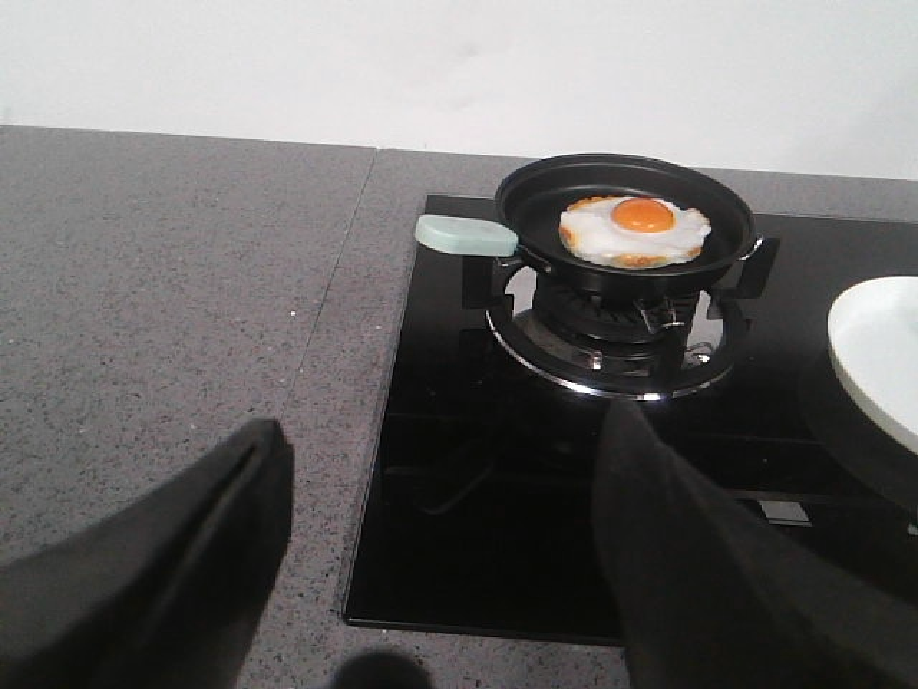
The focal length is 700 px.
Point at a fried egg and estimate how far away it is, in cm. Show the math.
Location: (636, 233)
Edges: (560, 233), (709, 233)
Size in pixels = 709 - 560 = 149 px
True size ≈ 9.8 cm
Depth = focal length · true size / size in pixels = 700 · 9.8 / 149 = 46.0 cm
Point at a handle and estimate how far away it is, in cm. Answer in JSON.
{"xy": [441, 233], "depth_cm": 36.2}
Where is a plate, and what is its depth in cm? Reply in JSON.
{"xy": [875, 315], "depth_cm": 50.0}
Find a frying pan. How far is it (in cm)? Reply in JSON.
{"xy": [534, 194], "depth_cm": 50.3}
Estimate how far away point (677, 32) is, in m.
0.643
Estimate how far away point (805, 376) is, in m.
0.460
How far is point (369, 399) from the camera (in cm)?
43.5
